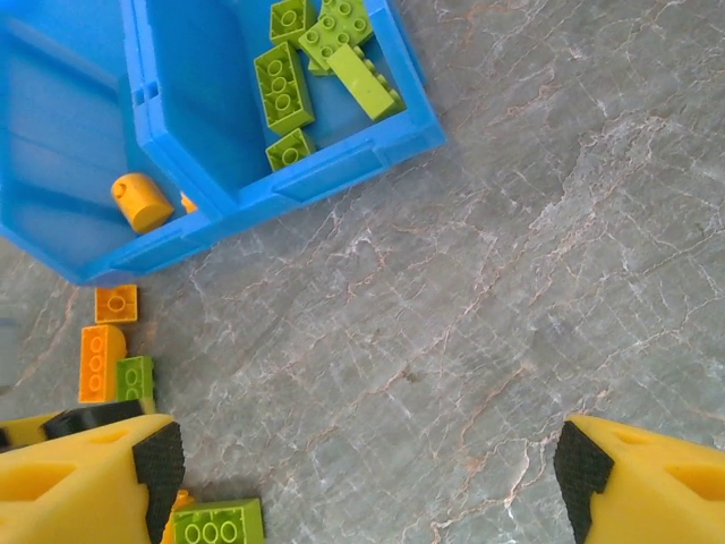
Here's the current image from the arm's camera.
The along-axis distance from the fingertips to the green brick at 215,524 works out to 13 centimetres.
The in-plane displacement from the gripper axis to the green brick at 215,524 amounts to 11 centimetres left and 22 centimetres down.
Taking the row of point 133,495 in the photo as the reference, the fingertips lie above it.
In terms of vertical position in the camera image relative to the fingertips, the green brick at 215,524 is further down.
